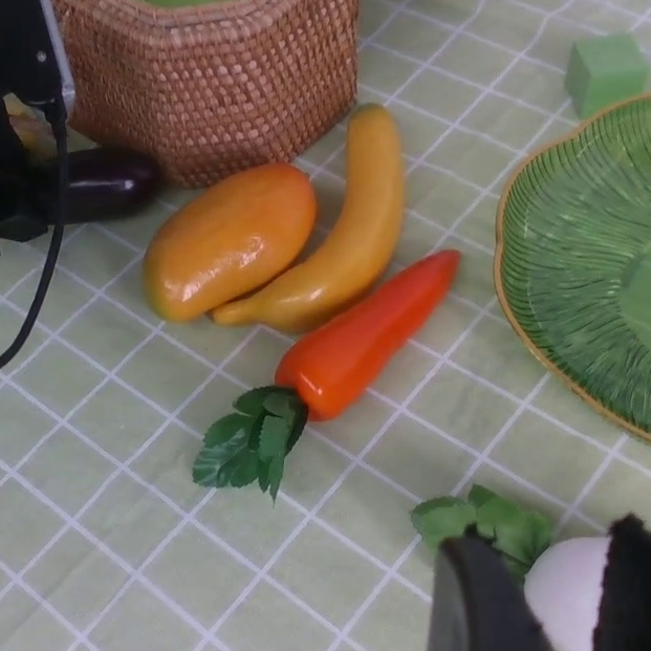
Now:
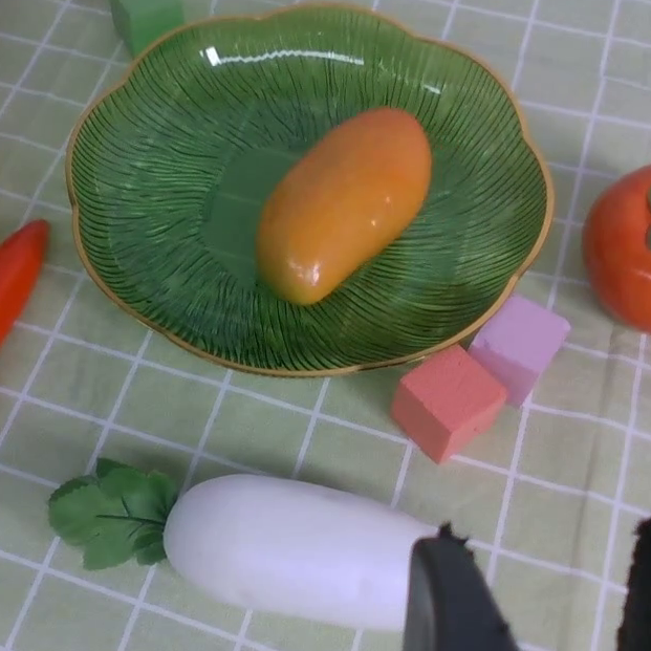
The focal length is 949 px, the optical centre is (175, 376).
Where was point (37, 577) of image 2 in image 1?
[383, 578]
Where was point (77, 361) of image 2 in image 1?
[462, 389]
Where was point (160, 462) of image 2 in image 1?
[533, 507]
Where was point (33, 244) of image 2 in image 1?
[442, 272]
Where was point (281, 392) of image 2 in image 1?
out of view
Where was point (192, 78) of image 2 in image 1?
[641, 145]
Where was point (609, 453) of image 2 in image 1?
out of view
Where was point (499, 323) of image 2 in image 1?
out of view
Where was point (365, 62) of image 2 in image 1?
out of view
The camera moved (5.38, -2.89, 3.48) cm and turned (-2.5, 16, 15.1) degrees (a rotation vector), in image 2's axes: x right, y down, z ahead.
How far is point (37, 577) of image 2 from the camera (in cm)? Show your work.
Match in image 1: (383, 578)
Lens distortion: small
Corrected for the turn = (383, 578) rotated by (2.5, -16, -15.1) degrees = (155, 506)
Shift in x = 155 - 37 = 118 px
Pixels from centre = 155 - 175 = -20 px
Depth = (focal length · move right - pixels from centre · move ahead) / shift = (949 · 5.38 - (-20) · 3.48) / 118 = (5105.62 - (-69.6)) / 118 = 5175.22 / 118 = 43.9 cm
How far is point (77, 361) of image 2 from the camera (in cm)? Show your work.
Match in image 1: (462, 389)
Lens distortion: small
Corrected for the turn = (462, 389) rotated by (2.5, -16, -15.1) degrees = (180, 310)
Shift in x = 180 - 77 = 103 px
Pixels from centre = 180 - 175 = 5 px
Depth = (focal length · move right - pixels from centre · move ahead) / shift = (949 · 5.38 - 5 · 3.48) / 103 = (5105.62 - 17.4) / 103 = 5088.22 / 103 = 49.4 cm
